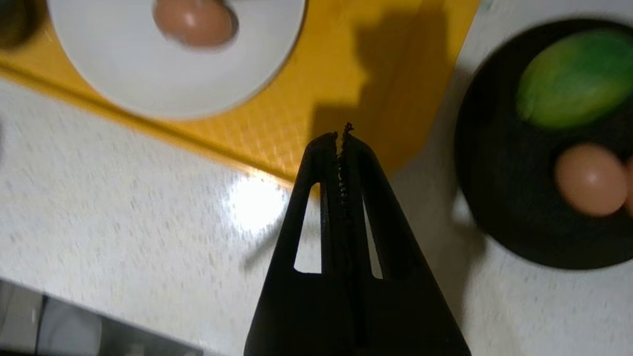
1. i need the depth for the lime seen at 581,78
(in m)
0.298
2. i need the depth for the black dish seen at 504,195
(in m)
0.364
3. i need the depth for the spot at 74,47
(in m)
0.336
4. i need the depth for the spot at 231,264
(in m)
0.370
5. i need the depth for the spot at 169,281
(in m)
0.369
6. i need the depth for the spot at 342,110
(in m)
0.361
